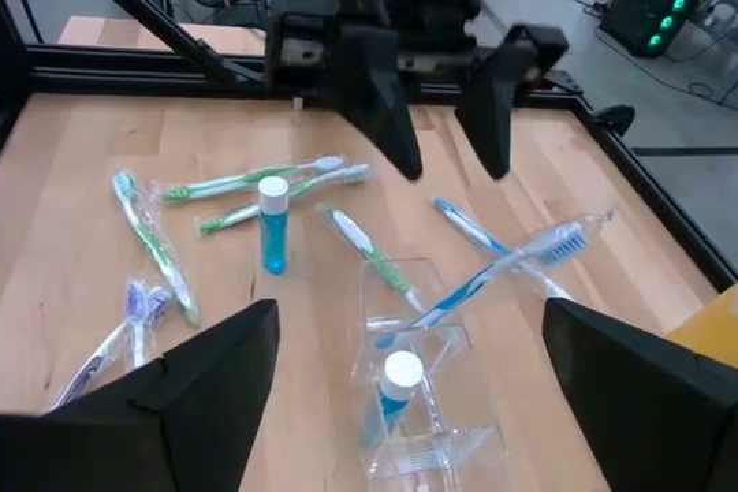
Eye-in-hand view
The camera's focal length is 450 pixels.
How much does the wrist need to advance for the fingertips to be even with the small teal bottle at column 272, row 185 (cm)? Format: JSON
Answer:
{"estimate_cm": 23.4}
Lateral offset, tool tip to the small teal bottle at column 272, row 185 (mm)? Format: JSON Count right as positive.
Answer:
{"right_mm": -89}
